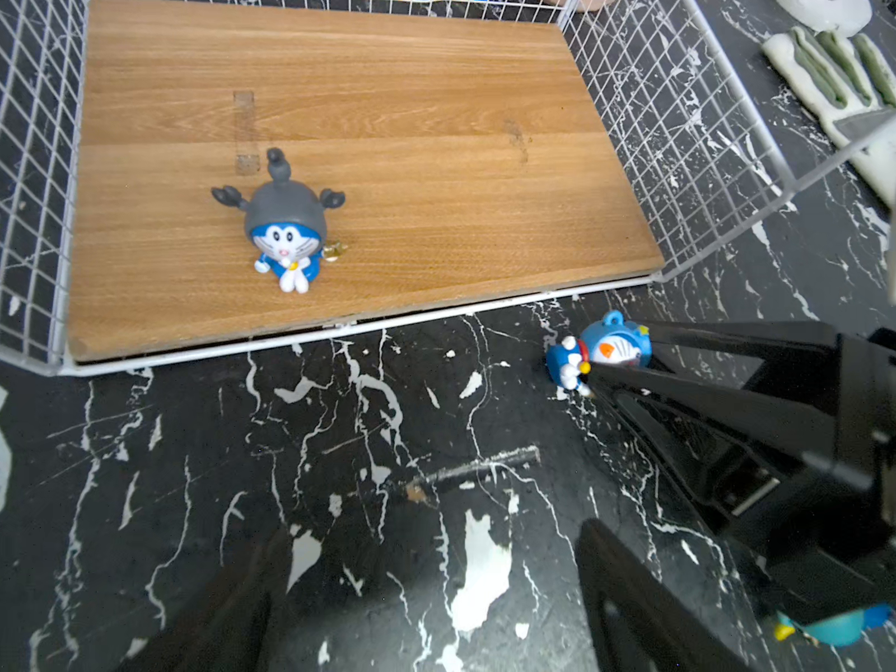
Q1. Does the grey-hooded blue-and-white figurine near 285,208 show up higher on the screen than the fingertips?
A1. Yep.

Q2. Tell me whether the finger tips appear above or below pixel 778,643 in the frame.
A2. The finger tips appear above pixel 778,643 in the frame.

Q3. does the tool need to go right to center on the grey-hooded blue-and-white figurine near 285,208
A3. nope

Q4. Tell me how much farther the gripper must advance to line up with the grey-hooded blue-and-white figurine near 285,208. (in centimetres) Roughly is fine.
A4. Estimated 8 centimeters.

